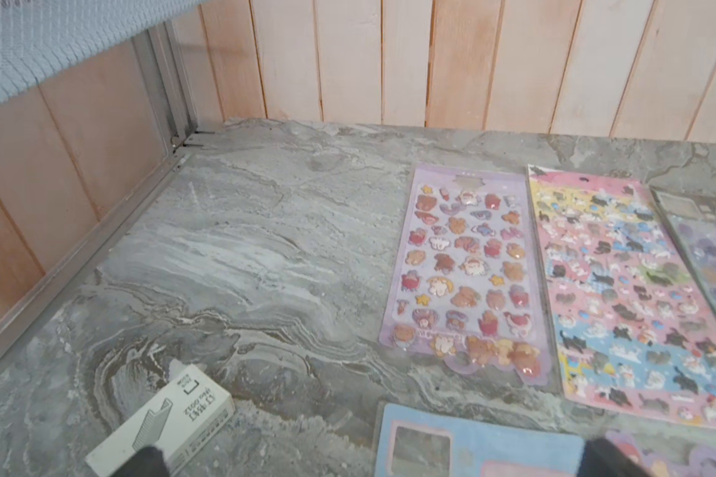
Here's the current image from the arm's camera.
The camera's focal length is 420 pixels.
[INFO] lateral correction for the small white staple box at x=186, y=412: Left.
[INFO] approach-axis distance from the fingertips to the small white staple box at x=186, y=412: 0.076 meters.
